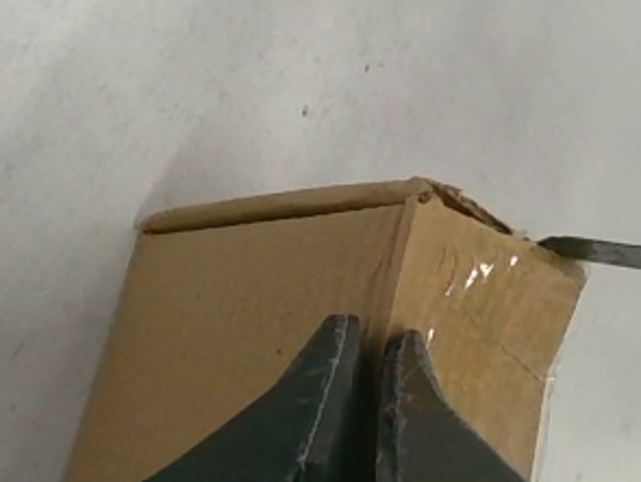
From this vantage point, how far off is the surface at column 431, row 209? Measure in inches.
about 5.8 inches
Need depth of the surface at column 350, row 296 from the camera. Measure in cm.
about 14.7 centimetres
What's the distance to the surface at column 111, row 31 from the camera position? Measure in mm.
about 211 millimetres
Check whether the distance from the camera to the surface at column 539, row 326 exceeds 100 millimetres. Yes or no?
yes
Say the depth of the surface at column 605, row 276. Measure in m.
about 0.401 metres
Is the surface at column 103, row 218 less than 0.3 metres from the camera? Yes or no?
yes
